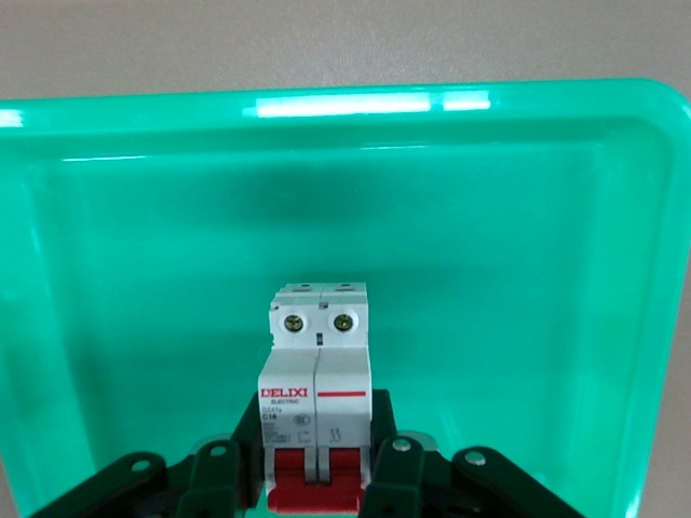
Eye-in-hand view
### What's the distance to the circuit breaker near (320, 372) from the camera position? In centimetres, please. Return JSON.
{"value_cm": 13.4}

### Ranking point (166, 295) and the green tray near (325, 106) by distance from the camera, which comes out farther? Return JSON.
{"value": "point (166, 295)"}

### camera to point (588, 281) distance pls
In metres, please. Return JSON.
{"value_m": 0.220}

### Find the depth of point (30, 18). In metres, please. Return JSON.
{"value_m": 0.185}

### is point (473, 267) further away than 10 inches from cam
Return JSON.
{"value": false}

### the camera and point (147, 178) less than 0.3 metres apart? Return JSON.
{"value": true}

